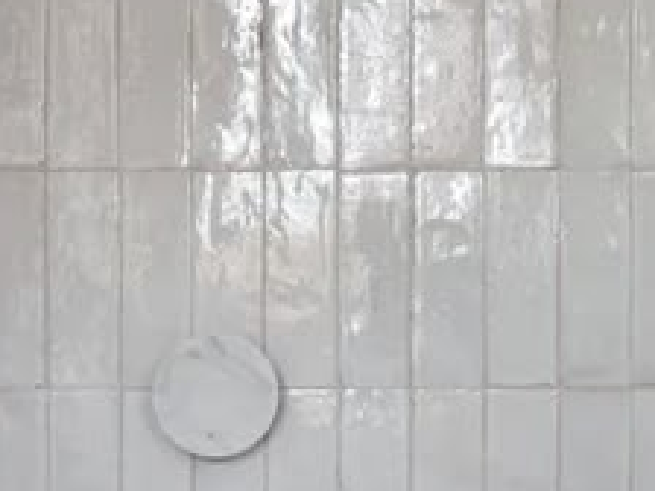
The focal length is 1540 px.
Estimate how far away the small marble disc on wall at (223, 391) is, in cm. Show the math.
Edges: (148, 399), (282, 399)
True size ≈ 9.8 cm
Apparent size = 282 - 148 = 134 px
Distance = focal length * true size / apparent size = 1540 * 9.8 / 134 = 112.6 cm
